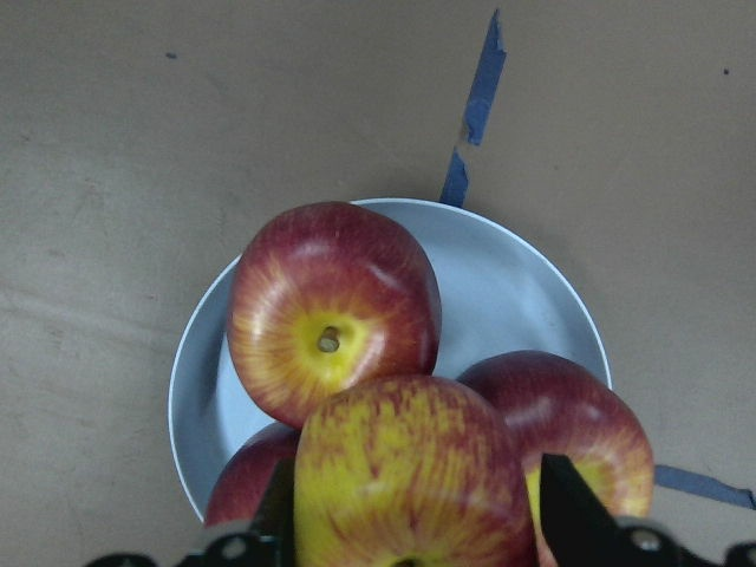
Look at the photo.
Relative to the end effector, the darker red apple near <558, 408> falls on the right.
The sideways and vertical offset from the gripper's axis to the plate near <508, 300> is 41 mm to the right and 44 mm up.
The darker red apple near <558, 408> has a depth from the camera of 175 mm.
